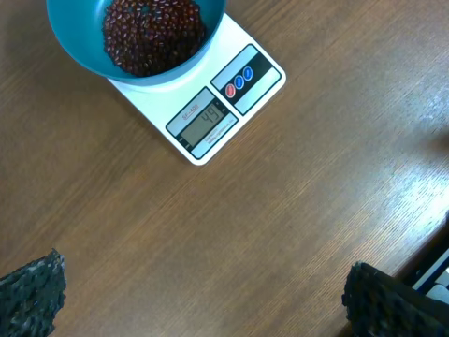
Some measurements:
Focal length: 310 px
<question>Looking down the gripper's axis, how far ahead of the tips is the bowl located at 75,15? Give it in millimetres.</question>
<answer>273 millimeters</answer>
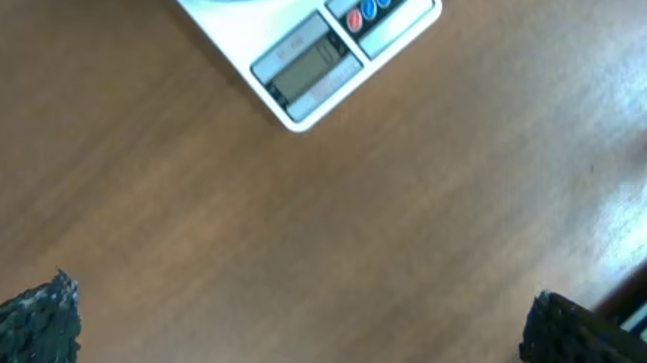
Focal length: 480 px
<question>Looking down the gripper's axis, how far ahead of the tips is the scale located at 306,39? Give it in millimetres.</question>
<answer>285 millimeters</answer>
